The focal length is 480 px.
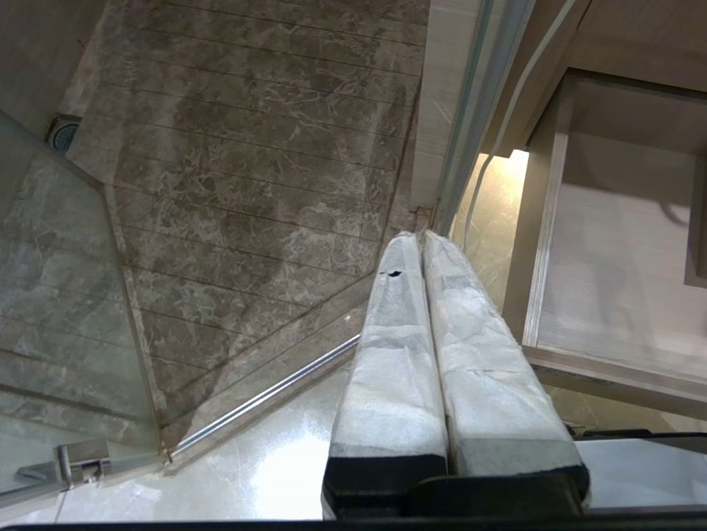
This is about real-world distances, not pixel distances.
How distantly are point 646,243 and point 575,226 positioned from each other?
10.3 centimetres

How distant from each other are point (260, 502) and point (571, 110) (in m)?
0.71

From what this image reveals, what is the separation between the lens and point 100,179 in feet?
2.94

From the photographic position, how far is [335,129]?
0.92 meters

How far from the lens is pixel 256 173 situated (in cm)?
89.4

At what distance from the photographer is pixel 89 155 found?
0.91 m

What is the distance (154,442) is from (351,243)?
453mm

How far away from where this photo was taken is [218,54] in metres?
0.96

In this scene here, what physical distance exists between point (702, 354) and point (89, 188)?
0.95m

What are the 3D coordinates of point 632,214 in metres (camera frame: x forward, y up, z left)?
(0.648, 0.072, -0.390)

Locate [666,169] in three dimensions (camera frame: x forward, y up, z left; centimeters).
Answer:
(65.7, 13.7, -44.6)

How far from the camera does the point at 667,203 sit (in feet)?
2.13

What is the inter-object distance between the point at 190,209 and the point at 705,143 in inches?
32.02

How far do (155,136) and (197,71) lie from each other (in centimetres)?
15.7

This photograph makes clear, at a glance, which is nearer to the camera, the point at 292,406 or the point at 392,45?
the point at 292,406

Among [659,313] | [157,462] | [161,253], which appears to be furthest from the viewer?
[161,253]

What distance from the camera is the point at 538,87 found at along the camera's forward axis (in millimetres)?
532

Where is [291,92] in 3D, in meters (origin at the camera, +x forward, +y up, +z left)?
(0.939, 0.337, 0.121)

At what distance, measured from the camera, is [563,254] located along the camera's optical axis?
2.073 ft

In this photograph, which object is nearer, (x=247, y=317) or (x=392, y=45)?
(x=247, y=317)

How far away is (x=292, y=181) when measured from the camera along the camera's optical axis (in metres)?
0.89

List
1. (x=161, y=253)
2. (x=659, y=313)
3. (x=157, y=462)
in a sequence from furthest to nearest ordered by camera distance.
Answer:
(x=161, y=253)
(x=157, y=462)
(x=659, y=313)
